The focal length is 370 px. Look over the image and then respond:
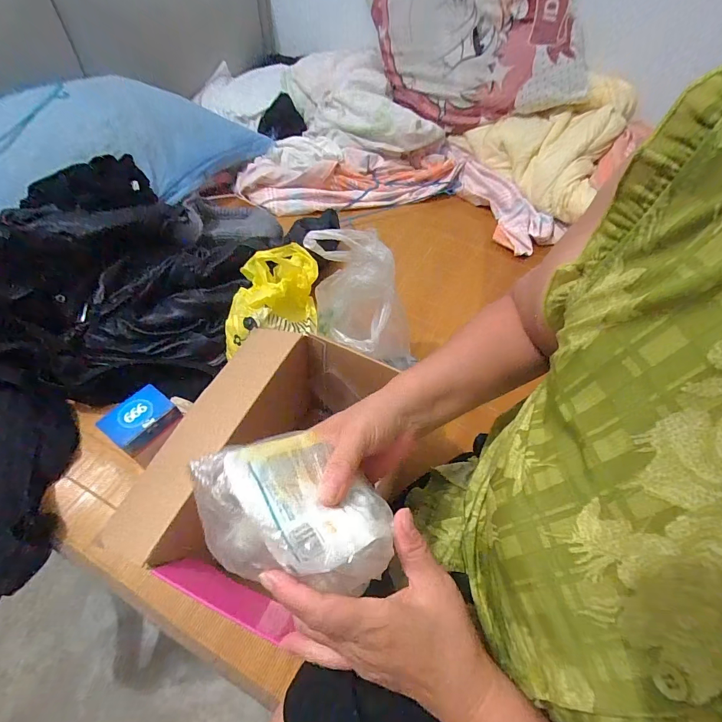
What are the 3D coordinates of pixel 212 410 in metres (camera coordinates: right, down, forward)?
(-0.170, 0.057, 0.422)

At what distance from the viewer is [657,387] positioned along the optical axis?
0.17 m

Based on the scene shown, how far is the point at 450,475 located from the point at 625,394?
27.0cm

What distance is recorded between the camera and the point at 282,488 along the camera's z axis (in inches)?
9.82

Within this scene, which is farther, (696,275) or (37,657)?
(37,657)

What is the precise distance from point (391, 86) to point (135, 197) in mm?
819

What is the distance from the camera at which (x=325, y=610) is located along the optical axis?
0.734 ft

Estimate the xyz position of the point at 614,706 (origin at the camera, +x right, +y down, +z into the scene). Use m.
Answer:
(0.119, 0.162, 0.163)

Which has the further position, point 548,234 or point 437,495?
point 548,234

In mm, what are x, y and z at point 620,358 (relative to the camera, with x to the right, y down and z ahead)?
(133, -1, 185)

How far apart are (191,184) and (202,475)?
87.0 centimetres

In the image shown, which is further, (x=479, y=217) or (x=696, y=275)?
(x=479, y=217)

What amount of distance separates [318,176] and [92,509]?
2.792 feet

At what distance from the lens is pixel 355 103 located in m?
1.03

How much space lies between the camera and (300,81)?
116.4 centimetres

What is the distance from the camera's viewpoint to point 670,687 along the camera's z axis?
0.483 feet

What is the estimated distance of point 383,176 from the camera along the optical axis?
3.395 ft

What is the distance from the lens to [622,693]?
6.32 inches

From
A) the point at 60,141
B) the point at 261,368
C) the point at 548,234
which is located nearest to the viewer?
the point at 261,368

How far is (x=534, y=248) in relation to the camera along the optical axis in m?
0.93

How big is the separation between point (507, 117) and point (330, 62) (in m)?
0.55

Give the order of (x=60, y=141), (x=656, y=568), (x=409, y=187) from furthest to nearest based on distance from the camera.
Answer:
1. (x=409, y=187)
2. (x=60, y=141)
3. (x=656, y=568)

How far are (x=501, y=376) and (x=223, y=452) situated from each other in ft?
0.84
